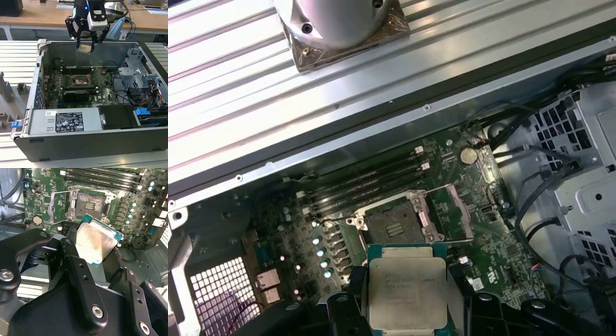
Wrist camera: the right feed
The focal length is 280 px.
range pixel (486, 317) to the cpu cover at pixel (449, 211) (cm): 24
pixel (437, 223) ↔ pixel (197, 227) distance (cm): 24
the cpu cover at pixel (449, 211) range from camera (cm): 33
